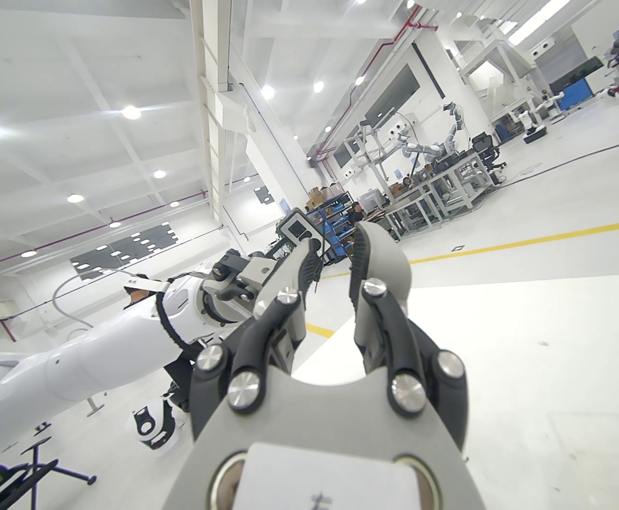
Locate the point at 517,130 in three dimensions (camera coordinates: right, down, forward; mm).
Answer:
(4712, -2704, 5365)

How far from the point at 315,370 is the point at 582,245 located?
202.5 centimetres

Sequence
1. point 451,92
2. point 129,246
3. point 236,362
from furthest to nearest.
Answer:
point 129,246
point 451,92
point 236,362

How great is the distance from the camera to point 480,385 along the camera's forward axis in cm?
31.4

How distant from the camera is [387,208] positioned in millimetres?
4172

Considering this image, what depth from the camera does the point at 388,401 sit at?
5.7 centimetres

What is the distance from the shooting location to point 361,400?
5.7 cm

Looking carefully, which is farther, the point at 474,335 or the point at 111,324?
the point at 474,335

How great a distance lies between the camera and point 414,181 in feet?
14.049

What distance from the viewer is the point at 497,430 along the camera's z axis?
25.6cm

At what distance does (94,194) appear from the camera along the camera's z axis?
4.905 metres

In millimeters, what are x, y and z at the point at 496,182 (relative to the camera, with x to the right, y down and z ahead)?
(3116, -1035, 3976)

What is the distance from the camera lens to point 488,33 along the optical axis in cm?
488.1

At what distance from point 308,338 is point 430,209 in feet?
9.843

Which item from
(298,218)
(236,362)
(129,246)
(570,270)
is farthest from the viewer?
(129,246)

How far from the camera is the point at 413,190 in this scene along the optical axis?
13.231ft

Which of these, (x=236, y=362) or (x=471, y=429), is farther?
(x=471, y=429)

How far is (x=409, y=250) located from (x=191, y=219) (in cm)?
643.3

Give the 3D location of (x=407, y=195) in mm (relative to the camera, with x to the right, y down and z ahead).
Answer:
(1559, -849, 4203)

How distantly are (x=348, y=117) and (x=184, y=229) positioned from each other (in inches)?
237.45

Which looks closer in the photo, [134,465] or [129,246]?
[134,465]

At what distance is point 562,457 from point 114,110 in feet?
19.085

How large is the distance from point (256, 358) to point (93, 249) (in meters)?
8.045
